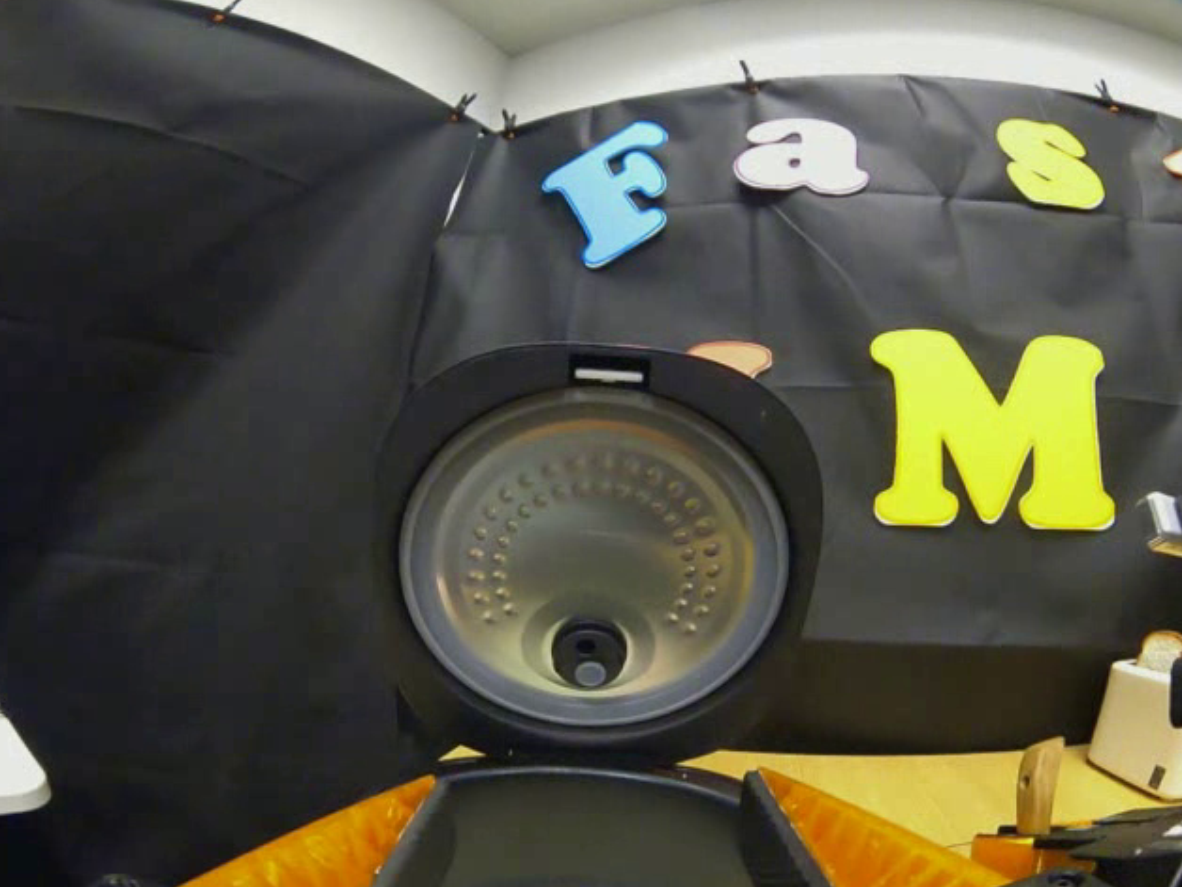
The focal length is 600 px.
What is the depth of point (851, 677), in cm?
69.6
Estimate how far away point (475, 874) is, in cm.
26.8
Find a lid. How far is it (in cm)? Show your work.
Location: (597, 473)
Opposite edges: (377, 548), (815, 559)
Span in the image = sqrt((815 - 377)^2 + (559 - 548)^2) = 438 px
True span ≈ 21.9 cm
Distance = focal length * true span / span in the image = 600 * 21.9 / 438 = 30.0 cm
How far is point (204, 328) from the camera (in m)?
0.671
